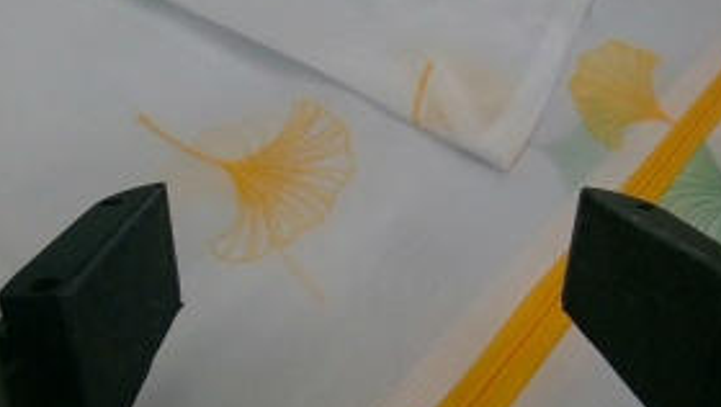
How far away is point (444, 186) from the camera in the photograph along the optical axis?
16.3cm

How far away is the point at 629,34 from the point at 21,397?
0.223 m

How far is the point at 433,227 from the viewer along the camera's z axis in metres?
0.155

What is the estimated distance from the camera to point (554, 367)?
0.453ft

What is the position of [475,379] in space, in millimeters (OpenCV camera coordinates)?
(27, 42, 133)

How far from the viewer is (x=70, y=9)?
17.6 cm

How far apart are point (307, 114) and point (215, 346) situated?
0.248 ft

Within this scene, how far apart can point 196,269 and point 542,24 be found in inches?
6.03

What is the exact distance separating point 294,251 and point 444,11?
0.112 meters

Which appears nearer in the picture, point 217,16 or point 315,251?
point 315,251

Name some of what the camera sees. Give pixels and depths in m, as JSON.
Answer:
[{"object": "orange ginkgo leaf", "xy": [271, 179], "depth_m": 0.154}]

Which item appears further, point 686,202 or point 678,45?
point 678,45

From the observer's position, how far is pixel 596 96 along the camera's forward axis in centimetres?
19.4

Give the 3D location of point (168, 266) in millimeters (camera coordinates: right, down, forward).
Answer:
(-34, 11, 98)

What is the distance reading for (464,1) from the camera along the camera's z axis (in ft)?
0.688

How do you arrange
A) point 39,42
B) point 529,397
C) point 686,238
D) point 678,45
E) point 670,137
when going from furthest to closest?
point 678,45 > point 670,137 > point 39,42 > point 529,397 > point 686,238

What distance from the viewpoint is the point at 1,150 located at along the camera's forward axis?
144mm

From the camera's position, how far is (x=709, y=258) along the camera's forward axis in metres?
0.077
